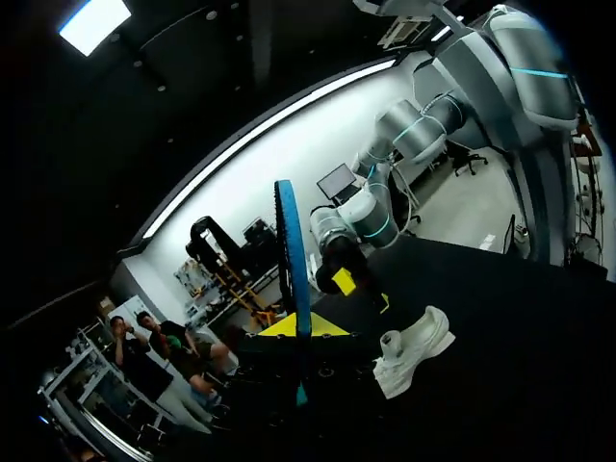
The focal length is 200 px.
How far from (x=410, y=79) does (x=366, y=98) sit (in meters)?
1.64

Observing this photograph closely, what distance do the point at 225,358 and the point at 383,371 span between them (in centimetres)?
231.2

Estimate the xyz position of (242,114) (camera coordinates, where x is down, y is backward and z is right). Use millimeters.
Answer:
(-1910, -2664, -1009)

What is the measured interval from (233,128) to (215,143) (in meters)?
0.37

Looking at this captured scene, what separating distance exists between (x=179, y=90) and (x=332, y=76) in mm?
2501

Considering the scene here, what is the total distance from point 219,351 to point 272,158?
2959mm

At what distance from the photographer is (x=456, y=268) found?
0.55 meters

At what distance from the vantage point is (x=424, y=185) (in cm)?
330.8

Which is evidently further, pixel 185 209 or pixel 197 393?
pixel 185 209

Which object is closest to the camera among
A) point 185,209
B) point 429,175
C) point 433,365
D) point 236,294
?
point 433,365

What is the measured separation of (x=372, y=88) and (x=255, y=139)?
2662mm

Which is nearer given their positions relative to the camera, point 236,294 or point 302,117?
point 236,294

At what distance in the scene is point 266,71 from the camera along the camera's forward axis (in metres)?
2.09

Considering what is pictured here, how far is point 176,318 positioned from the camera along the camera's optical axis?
2.82m

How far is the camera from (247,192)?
319.0 cm

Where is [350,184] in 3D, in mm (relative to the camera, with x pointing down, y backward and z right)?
(-860, -3267, 740)

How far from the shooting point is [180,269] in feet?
10.31

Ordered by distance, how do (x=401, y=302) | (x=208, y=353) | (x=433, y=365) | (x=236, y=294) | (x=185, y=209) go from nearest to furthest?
(x=433, y=365), (x=401, y=302), (x=208, y=353), (x=236, y=294), (x=185, y=209)

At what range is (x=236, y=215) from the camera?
3198 mm

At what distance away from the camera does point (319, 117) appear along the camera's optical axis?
10.509 feet

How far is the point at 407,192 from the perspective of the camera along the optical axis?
313.8 centimetres

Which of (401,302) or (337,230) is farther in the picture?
(401,302)

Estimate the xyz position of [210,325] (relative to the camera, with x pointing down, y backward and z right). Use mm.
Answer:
(1670, -3213, -1784)
